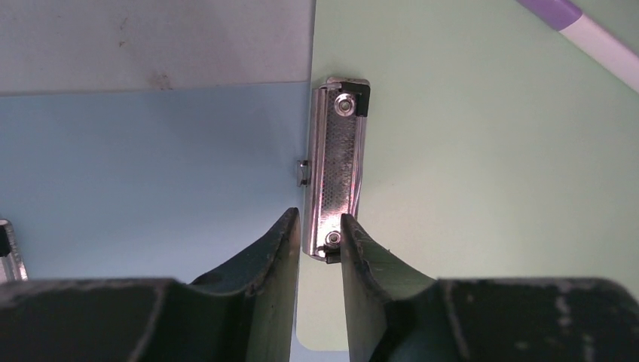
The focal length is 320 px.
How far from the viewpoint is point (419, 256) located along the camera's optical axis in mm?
195

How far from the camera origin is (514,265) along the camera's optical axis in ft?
0.67

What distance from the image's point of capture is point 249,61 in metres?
0.16

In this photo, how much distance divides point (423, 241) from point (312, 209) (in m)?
0.07

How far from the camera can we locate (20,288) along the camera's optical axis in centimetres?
3.4

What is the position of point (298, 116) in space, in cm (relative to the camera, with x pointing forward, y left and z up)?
(16.9, 1.2, 3.4)

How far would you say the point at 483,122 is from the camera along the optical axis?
7.10 inches

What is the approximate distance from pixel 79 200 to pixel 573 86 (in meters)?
0.28

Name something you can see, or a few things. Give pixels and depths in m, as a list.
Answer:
- pale green clipboard [490,189]: 0.190 m
- darker blue clipboard [150,181]: 0.168 m

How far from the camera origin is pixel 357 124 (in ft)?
0.55

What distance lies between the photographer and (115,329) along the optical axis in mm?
31

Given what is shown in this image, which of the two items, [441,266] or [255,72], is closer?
[255,72]

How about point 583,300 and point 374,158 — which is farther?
point 374,158

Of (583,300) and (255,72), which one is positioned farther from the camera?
(255,72)

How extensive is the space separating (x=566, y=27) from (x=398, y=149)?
10.6 centimetres

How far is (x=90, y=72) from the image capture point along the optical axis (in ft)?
0.50

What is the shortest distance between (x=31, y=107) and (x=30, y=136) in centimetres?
1.4

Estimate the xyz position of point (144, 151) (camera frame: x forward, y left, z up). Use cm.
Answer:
(16.4, 9.0, 1.5)
